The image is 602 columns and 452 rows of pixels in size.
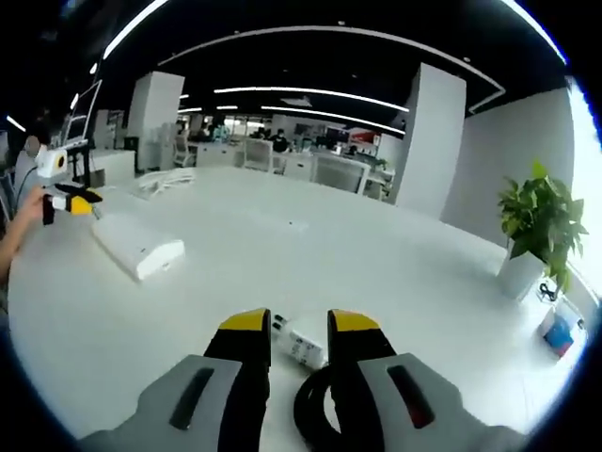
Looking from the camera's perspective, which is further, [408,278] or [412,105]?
[412,105]

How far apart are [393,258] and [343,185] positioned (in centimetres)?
124.9

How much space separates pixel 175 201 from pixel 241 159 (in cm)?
236.1

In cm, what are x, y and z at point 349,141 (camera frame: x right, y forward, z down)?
(132.5, 485.6, -221.0)

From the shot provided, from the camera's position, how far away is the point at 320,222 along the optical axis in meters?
0.497

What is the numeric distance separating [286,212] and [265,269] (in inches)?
10.14

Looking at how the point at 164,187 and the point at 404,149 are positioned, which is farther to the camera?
the point at 404,149

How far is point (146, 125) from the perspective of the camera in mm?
3035

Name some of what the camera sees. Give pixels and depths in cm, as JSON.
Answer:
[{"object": "charger", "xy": [299, 346], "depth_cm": 14.5}]

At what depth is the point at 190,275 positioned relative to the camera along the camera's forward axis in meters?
0.232

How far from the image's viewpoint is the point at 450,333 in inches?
7.57

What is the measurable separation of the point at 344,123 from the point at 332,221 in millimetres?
5141

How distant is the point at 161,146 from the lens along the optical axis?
3.180 meters

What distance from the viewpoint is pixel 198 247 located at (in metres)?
0.297

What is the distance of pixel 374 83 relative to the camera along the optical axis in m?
3.069

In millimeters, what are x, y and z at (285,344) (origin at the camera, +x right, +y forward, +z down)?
(-12, 153, 105)

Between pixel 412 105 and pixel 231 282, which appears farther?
pixel 412 105

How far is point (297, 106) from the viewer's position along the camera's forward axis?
15.365 feet
